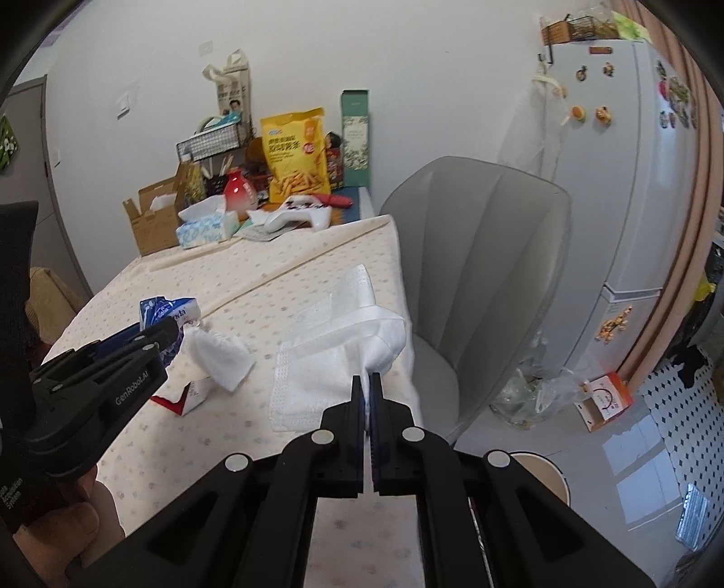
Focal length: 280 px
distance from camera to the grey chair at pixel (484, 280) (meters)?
0.523 m
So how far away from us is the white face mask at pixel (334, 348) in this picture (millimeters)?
148 mm
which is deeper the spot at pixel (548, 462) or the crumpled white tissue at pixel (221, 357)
The spot at pixel (548, 462)
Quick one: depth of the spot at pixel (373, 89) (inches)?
29.5 in
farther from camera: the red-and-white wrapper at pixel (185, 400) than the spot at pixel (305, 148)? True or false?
False
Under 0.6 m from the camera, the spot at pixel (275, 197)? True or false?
False
